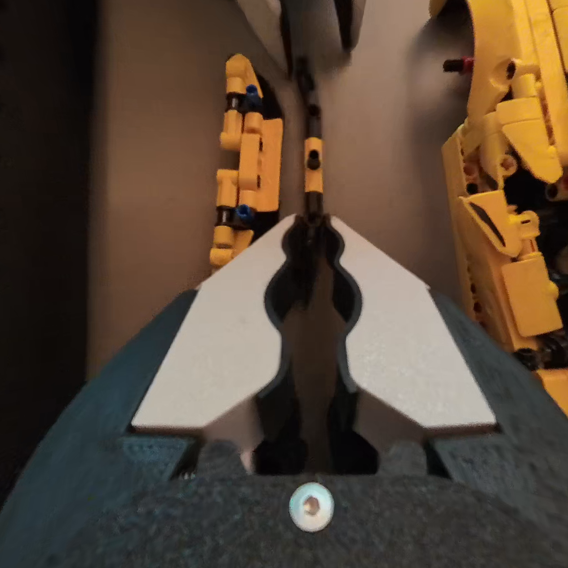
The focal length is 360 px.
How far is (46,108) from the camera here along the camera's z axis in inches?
5.67

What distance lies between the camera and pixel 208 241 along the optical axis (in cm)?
15.5

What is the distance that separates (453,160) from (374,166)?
3.3 cm

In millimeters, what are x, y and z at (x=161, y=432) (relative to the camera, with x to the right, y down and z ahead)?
(-20, 25, 68)

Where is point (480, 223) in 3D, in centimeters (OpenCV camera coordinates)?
(6.4, -2.0, 10.9)

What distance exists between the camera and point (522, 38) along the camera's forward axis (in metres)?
0.110

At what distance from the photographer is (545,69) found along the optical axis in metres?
0.108

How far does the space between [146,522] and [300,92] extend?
163 millimetres

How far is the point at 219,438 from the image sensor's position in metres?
0.068

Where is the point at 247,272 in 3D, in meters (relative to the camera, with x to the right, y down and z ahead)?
(-0.009, -0.004, 0.102)

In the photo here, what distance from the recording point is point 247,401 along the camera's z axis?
71mm

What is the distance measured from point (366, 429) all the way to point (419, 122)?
142mm

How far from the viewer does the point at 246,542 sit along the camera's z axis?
50 mm

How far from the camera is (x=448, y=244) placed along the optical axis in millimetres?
152

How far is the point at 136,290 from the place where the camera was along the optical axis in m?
0.154
